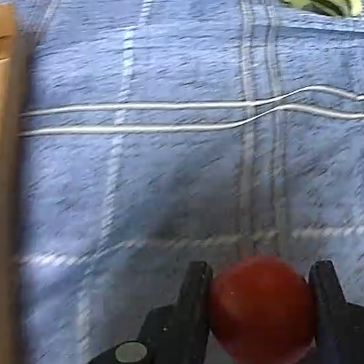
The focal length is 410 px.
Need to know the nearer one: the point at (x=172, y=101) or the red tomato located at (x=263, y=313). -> The nearer one is the red tomato located at (x=263, y=313).
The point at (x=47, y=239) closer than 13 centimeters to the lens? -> Nope
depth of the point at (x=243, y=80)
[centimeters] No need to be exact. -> About 22 centimeters.
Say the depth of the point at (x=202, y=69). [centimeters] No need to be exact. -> It's 23 centimeters away.
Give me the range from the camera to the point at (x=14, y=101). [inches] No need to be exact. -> It's roughly 8 inches from the lens.
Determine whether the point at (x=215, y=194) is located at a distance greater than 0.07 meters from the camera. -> Yep
